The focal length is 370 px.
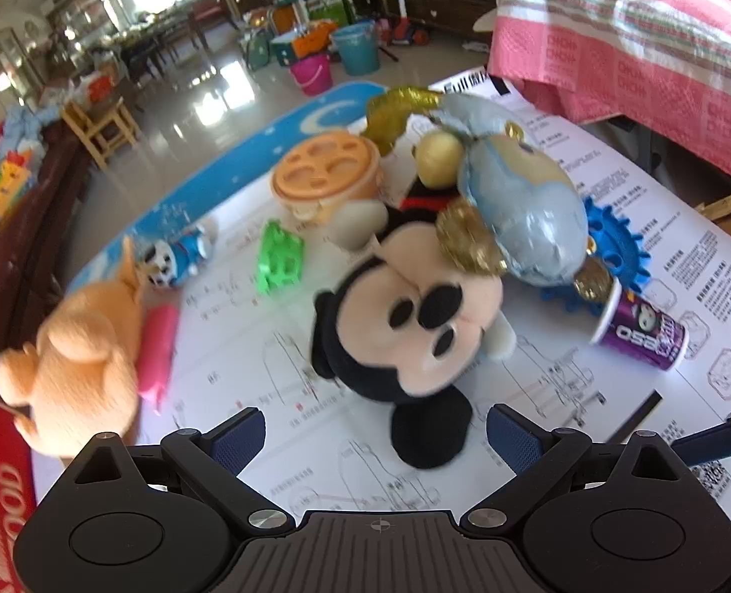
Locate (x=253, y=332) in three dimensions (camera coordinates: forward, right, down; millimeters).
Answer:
(319, -99, 31)

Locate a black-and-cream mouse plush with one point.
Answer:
(402,327)

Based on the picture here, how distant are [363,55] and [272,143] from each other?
58.03 inches

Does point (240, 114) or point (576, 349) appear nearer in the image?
point (576, 349)

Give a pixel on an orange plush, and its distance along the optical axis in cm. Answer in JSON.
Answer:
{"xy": [83, 352], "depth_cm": 21.7}

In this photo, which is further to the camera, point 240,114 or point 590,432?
point 240,114

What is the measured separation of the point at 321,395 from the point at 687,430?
27.9 centimetres

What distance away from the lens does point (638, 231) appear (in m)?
0.28

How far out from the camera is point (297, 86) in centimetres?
181.7

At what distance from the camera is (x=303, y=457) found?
0.25m

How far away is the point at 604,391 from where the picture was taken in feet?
0.71

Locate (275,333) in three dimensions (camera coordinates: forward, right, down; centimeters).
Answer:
(31.3, -7.7, 3.1)

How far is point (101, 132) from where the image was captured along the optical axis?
1.93 meters

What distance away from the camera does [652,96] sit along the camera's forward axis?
0.24 meters

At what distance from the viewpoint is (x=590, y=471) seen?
7.4 centimetres

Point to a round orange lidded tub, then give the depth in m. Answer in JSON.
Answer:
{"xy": [325, 174], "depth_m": 0.332}

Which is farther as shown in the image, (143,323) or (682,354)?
(143,323)

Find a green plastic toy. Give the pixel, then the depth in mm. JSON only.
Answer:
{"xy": [280, 262], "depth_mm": 298}

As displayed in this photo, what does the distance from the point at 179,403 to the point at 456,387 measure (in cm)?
23.7

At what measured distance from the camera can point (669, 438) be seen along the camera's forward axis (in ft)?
0.59

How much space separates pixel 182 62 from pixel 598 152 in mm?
4661
